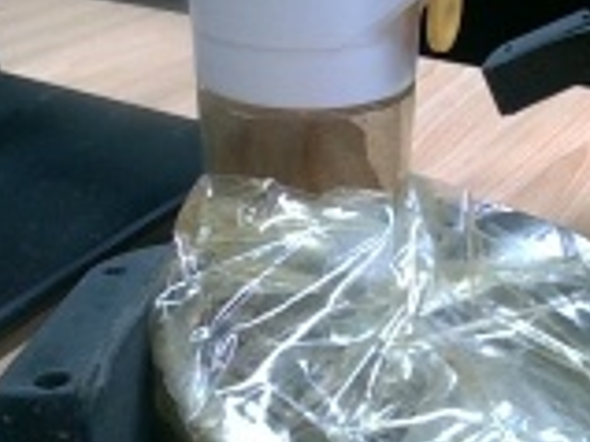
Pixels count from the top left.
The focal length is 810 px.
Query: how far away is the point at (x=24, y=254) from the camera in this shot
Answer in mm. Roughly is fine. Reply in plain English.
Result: Approximately 314 mm.
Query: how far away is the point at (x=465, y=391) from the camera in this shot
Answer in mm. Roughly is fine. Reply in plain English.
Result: Approximately 72 mm.
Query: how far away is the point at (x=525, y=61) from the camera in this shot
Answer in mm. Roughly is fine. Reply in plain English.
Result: Approximately 350 mm.
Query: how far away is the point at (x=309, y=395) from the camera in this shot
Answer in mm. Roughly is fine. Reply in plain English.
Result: Approximately 73 mm.
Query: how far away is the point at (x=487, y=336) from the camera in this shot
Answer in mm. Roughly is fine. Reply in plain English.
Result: Approximately 79 mm.
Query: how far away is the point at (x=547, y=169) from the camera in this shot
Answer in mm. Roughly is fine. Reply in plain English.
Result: Approximately 418 mm.
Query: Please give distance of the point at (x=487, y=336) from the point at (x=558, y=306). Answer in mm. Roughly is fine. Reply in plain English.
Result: Roughly 10 mm in a straight line.
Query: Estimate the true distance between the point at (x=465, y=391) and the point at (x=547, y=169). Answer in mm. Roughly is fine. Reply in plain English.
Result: Estimated: 367 mm.
